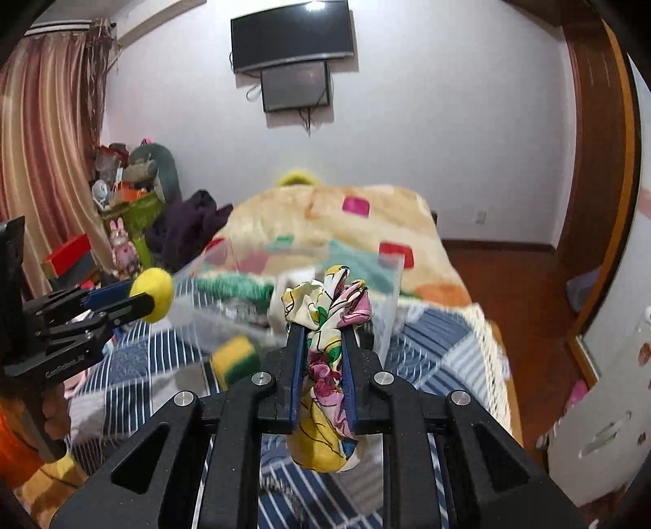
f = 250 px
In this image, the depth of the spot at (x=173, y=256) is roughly 28.7 in.
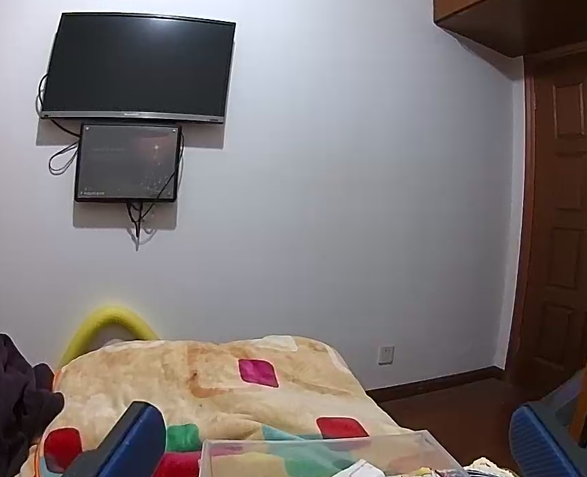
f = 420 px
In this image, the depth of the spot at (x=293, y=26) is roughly 66.1 in.
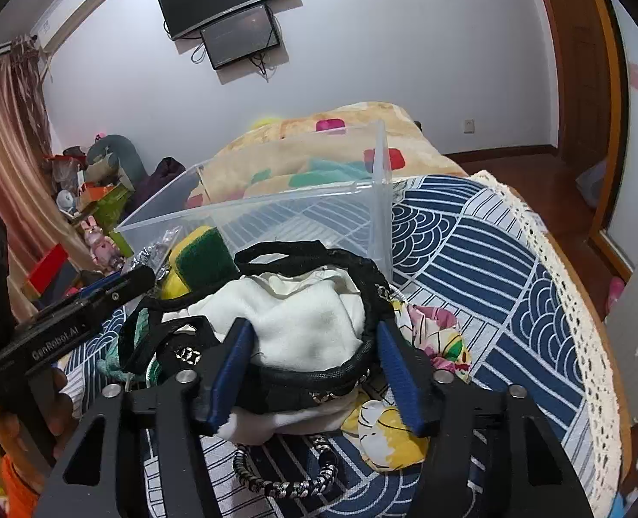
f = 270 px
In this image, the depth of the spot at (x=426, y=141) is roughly 24.6 in.
